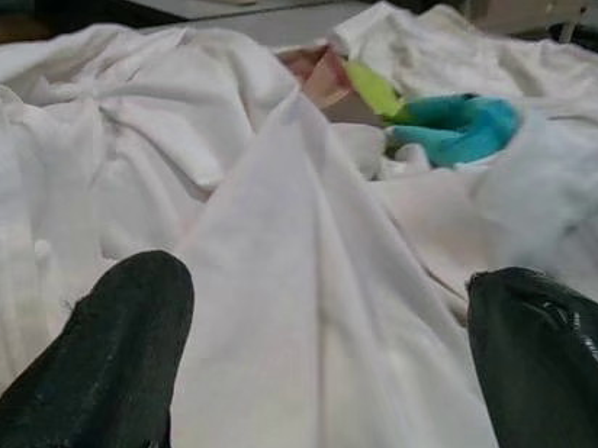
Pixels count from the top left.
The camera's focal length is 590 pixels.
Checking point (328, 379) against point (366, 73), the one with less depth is point (328, 379).
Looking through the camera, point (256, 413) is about 184 millimetres away.
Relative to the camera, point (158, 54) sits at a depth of 319 millimetres.
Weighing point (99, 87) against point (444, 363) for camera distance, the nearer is point (444, 363).
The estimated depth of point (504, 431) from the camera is 87 millimetres.
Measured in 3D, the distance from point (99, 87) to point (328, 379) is 183 millimetres.
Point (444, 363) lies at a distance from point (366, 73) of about 326 millimetres.
